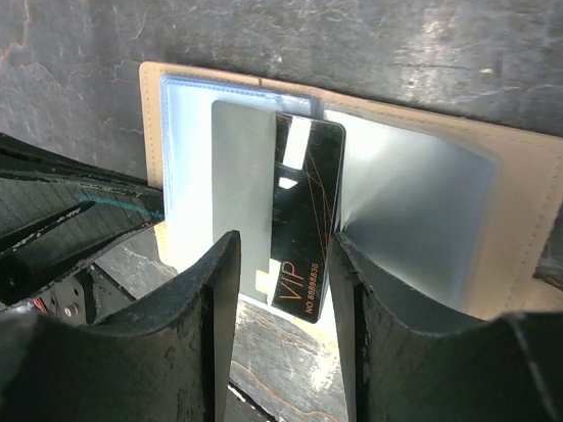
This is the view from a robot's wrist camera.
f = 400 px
Prompt: What is the lateral distance, with direction, from the gripper tips to the tan card holder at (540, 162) in millimetres? Tell me briefly.
Response: Maybe 70 mm right.

Prompt: Could you estimate how far the tan card holder is from the camera in millimetres? Tell me briefly.
Response: 108 mm from the camera.

